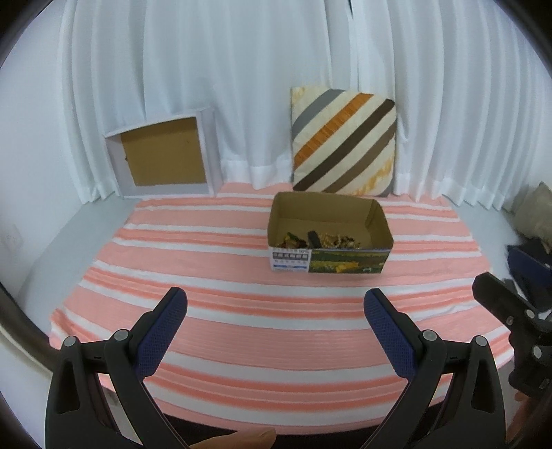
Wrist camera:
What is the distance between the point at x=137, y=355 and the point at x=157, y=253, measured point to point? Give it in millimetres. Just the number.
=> 549
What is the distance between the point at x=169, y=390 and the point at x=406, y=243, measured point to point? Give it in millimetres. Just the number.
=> 689
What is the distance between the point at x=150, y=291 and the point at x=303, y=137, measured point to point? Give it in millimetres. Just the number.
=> 642
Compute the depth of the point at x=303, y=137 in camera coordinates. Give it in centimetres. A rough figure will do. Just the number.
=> 66
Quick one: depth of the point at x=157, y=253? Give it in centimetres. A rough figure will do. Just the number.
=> 53
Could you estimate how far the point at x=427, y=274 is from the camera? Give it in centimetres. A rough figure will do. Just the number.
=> 45
